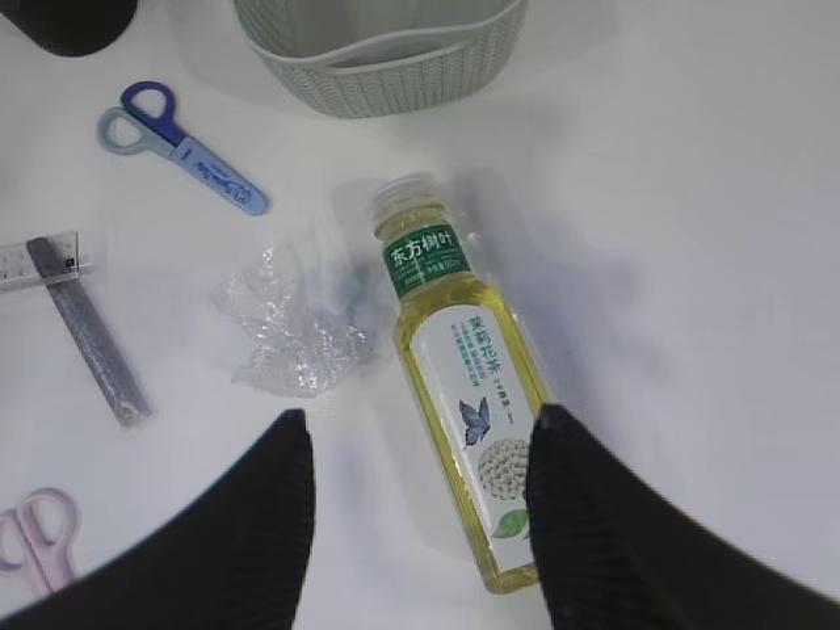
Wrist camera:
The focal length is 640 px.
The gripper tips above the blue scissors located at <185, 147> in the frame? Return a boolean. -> false
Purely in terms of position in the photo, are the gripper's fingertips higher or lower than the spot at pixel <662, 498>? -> higher
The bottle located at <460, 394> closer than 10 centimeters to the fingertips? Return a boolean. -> false
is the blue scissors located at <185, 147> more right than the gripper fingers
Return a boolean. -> false
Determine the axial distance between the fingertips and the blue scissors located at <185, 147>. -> roughly 30.1 centimeters
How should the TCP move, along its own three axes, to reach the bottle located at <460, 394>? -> right 2.3 centimeters, down 9.3 centimeters, forward 15.0 centimeters
